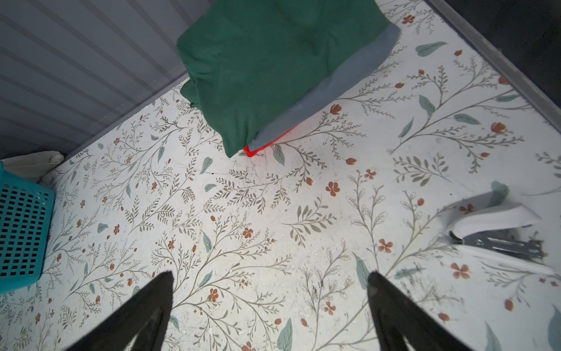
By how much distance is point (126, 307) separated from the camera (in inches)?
2.79

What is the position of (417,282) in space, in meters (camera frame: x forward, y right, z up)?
(0.193, 0.144, -0.103)

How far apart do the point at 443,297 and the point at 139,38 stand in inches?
22.35

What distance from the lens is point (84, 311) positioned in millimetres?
345

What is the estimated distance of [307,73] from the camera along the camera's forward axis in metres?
0.219

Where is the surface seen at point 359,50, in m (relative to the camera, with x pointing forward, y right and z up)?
(0.221, 0.099, 0.127)

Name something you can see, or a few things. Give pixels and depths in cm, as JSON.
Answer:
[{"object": "white stapler", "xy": [490, 221], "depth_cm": 16.8}]

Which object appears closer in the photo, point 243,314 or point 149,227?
point 243,314

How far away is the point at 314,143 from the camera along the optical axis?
0.890ft

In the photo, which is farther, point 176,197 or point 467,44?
point 176,197

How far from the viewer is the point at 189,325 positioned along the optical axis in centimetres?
26.7

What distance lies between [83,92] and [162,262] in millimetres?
394

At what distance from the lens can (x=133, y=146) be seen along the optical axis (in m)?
0.421

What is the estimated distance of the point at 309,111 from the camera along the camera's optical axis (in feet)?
0.830

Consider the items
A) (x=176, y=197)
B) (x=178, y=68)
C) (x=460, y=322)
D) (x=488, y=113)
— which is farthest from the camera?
(x=178, y=68)

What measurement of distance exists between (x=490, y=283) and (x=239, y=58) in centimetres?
33.2

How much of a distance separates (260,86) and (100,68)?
0.386m

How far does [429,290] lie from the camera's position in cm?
18.8
